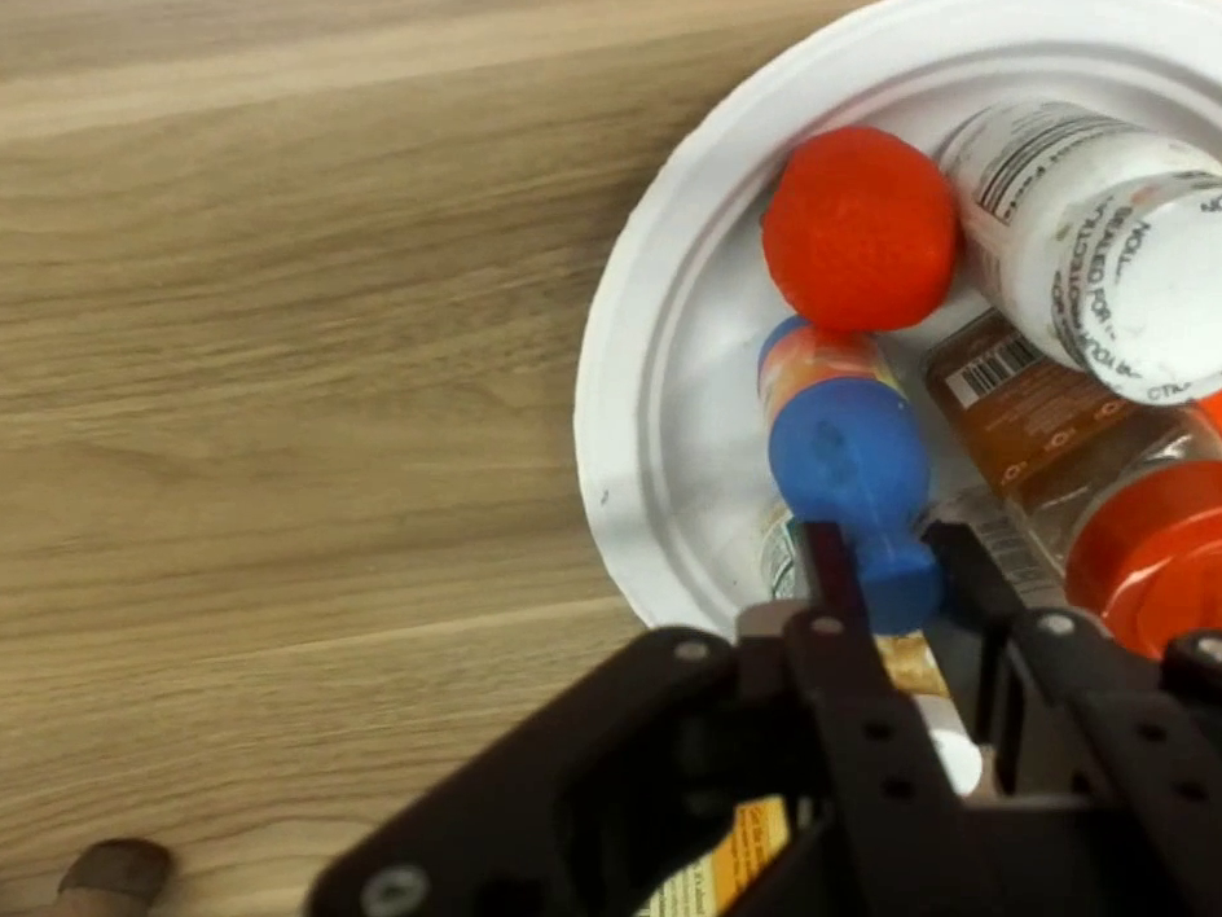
If the robot collected items in top-down order as shown in the photo, which of the blue bottle at column 849, row 451 or the orange plushie at column 861, row 229 would be collected earlier?
=> the orange plushie
Would lifting the orange plushie at column 861, row 229 straight up in the picture leave it on the left side of the image?
=> no
Which border of the image, right or left, is farther from the orange plushie at column 861, row 229?
=> left
